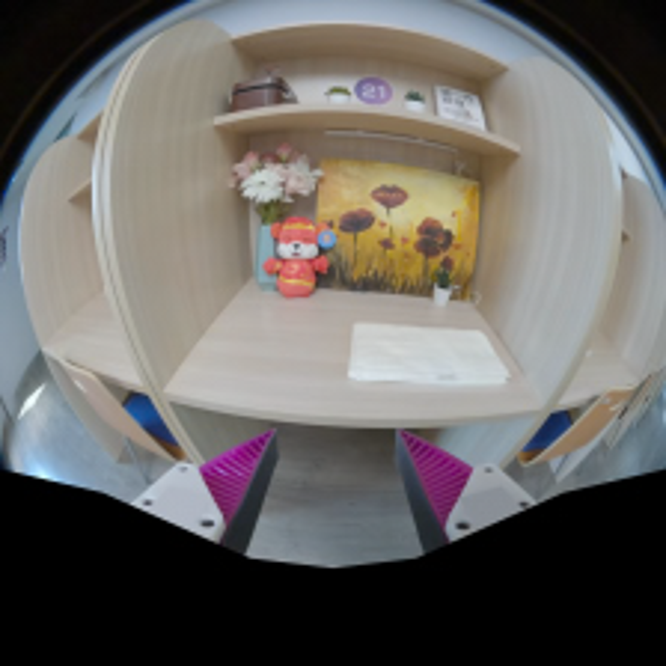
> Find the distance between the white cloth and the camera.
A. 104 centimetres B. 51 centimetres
B
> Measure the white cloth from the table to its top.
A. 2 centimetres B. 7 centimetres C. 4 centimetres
A
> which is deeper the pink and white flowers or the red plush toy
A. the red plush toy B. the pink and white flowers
A
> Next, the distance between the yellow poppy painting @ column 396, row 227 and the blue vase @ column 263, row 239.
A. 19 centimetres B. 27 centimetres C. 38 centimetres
C
